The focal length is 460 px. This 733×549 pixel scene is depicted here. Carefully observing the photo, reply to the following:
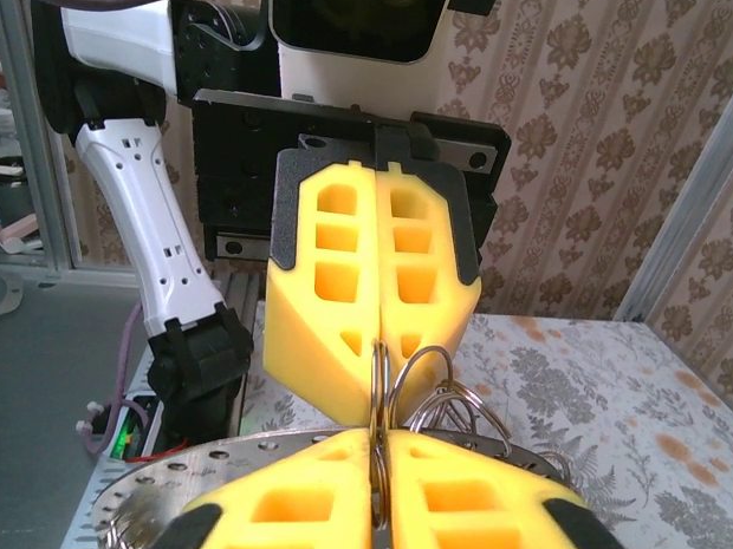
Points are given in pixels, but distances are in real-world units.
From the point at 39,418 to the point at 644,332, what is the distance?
912 mm

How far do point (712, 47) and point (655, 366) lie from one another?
0.49 m

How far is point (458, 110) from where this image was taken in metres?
0.68

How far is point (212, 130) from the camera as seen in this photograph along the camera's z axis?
0.14m

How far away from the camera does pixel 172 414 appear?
45.2cm

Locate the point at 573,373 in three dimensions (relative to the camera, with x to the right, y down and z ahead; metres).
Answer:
(0.313, 0.150, 0.687)

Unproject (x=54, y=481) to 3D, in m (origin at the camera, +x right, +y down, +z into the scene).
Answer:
(-0.291, 0.193, 0.431)

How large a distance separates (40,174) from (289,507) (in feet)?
2.39

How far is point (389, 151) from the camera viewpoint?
0.424 feet

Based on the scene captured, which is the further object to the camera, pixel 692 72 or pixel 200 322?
pixel 692 72

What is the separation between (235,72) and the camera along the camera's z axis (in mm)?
228

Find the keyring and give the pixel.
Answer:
(447, 399)

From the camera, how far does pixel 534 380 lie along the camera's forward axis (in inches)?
25.97

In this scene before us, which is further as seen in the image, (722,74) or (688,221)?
(688,221)

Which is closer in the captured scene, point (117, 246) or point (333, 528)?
point (333, 528)

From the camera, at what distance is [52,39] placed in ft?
1.19

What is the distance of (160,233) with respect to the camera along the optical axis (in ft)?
1.37

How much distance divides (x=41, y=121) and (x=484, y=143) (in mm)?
660
